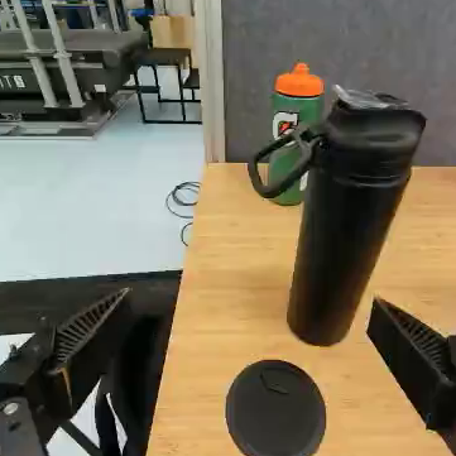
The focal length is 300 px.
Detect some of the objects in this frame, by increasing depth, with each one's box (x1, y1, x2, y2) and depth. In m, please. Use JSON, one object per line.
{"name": "black round lid", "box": [315, 100, 426, 178], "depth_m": 0.188}
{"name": "black water bottle", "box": [249, 88, 426, 346], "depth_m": 0.193}
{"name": "green bottle", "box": [268, 63, 323, 206], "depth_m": 0.417}
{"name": "cardboard box", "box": [150, 15, 198, 67], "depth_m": 3.852}

